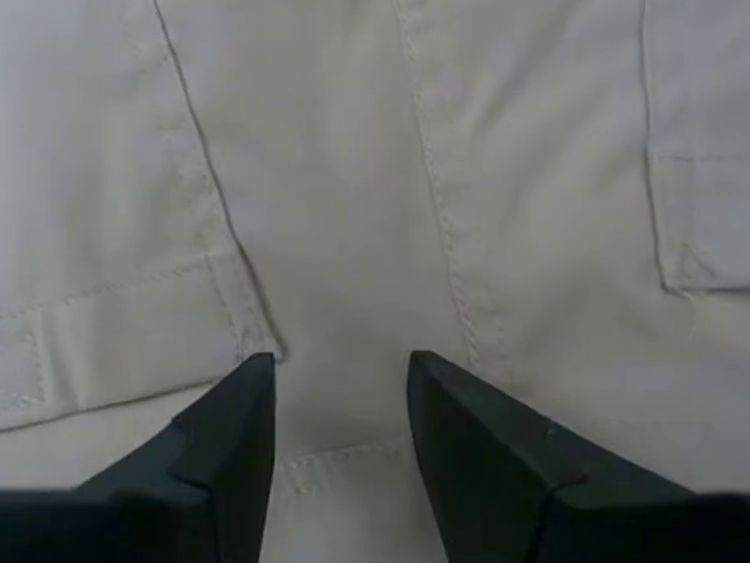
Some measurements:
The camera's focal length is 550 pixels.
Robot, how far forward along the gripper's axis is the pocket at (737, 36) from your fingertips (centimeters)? 3.6 cm
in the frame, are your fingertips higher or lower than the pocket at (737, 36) lower
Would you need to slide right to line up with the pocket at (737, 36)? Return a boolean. true
